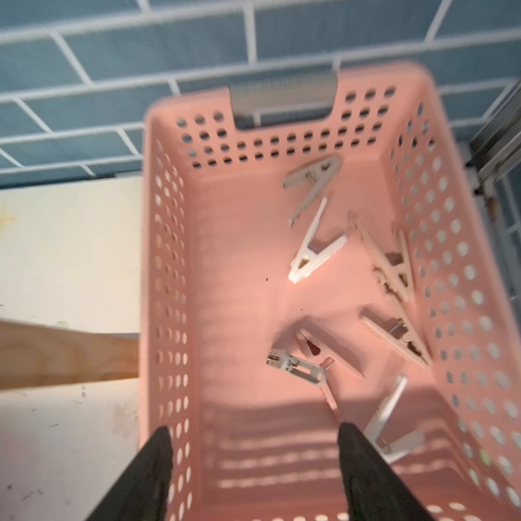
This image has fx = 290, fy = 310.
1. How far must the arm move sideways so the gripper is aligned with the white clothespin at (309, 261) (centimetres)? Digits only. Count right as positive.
5.1
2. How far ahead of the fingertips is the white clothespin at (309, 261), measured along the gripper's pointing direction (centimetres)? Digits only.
16.8
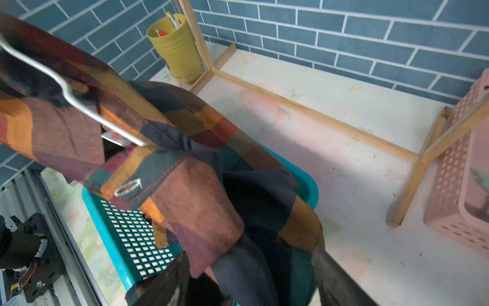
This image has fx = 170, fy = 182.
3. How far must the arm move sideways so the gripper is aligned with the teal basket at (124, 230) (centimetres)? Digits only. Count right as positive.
-20.9
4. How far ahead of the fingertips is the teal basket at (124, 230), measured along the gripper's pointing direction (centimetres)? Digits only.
14.5
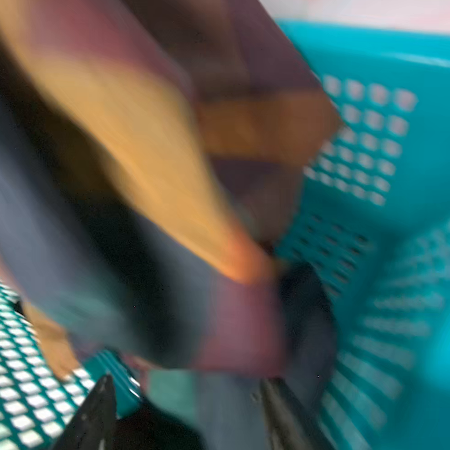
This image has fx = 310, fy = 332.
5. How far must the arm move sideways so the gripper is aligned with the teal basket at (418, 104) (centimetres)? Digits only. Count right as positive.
9.9
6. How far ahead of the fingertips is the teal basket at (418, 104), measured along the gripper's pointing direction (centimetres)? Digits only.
7.3
